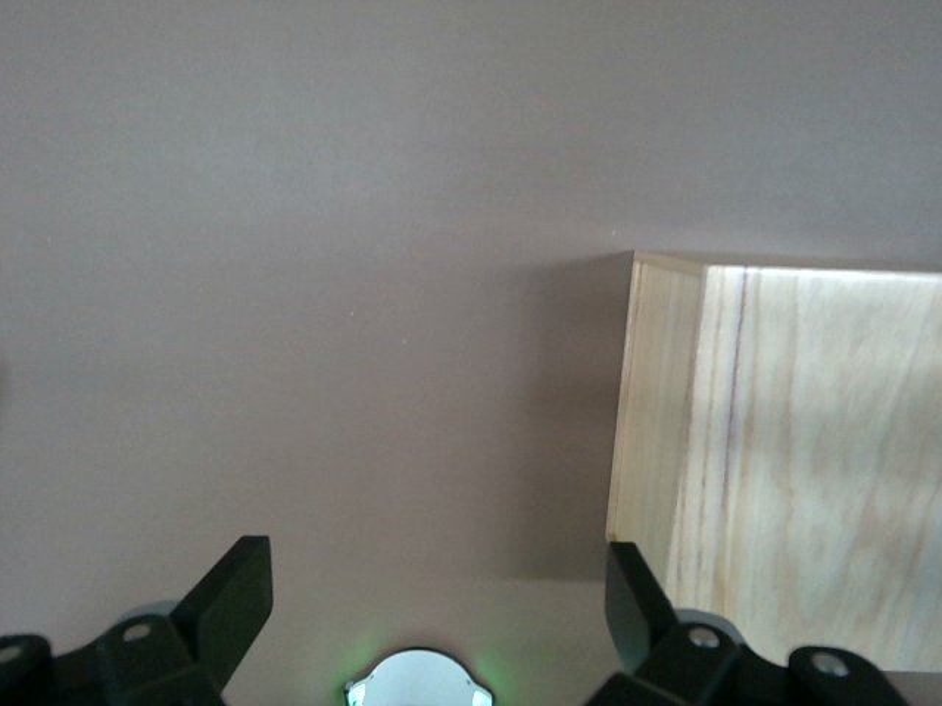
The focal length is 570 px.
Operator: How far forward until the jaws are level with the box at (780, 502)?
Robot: Approx. 11.4 in
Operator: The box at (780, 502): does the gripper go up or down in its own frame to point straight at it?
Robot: Down
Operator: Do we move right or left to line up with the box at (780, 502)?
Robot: Right
